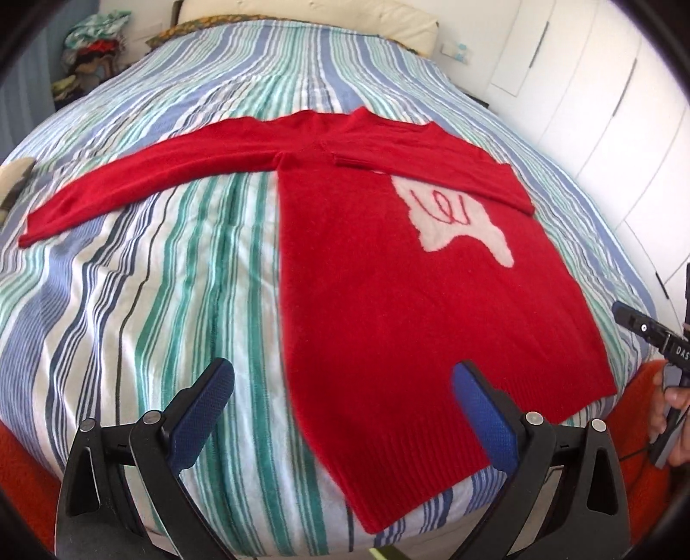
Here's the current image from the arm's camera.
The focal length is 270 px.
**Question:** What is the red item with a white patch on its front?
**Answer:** It is a long-sleeved sweater.

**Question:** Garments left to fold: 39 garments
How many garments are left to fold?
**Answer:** There are 39 garments left to fold.

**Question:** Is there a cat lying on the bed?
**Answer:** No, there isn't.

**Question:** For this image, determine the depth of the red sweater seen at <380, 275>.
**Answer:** 18.9 centimeters

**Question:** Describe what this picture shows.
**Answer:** A red sweater is spread out on a bed with a striped cover, with one sleeve stretched out and the other folded across it, as seen from between a gripper's jaws.

